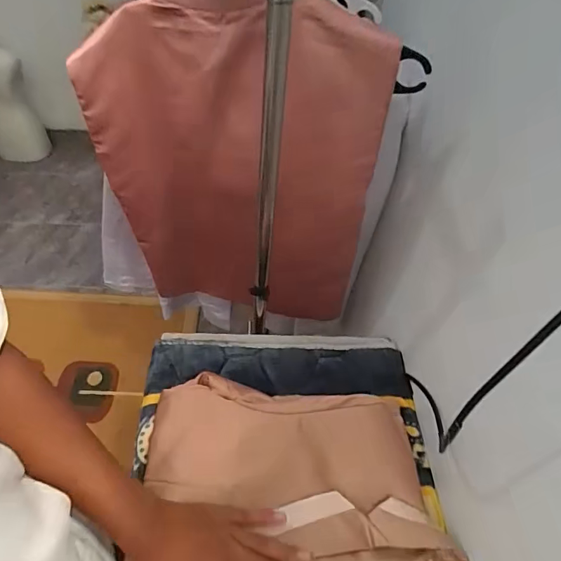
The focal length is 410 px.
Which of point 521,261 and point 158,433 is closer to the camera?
point 158,433

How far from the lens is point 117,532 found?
426 millimetres

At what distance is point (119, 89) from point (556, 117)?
2.066 feet

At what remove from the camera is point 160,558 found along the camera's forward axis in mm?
429

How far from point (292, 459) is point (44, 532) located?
0.989 ft

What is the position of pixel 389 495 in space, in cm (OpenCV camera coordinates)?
(13.3, 26.7, 53.8)

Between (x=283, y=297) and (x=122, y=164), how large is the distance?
1.289ft

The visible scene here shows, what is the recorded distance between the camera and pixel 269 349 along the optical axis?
0.68 m

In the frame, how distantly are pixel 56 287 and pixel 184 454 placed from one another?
155.0cm

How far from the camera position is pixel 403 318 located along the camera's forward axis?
0.89m

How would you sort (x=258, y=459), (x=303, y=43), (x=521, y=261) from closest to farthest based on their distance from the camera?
(x=303, y=43) < (x=258, y=459) < (x=521, y=261)

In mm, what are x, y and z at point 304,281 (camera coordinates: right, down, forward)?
(44, 1, 801)

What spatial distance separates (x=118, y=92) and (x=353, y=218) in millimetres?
405

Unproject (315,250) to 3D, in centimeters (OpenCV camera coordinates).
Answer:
(5.9, -5.4, 74.1)

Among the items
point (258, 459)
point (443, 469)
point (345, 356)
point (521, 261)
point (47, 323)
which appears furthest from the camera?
point (47, 323)

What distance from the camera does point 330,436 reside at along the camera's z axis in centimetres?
55.2

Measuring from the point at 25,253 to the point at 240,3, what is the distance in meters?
2.01

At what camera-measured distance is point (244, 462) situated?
20.98 inches

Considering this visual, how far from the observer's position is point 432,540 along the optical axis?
0.51 m

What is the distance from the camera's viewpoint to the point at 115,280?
101.1 cm

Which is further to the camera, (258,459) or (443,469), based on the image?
(443,469)

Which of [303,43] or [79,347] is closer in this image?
[303,43]

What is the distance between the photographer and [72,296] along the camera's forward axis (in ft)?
5.88
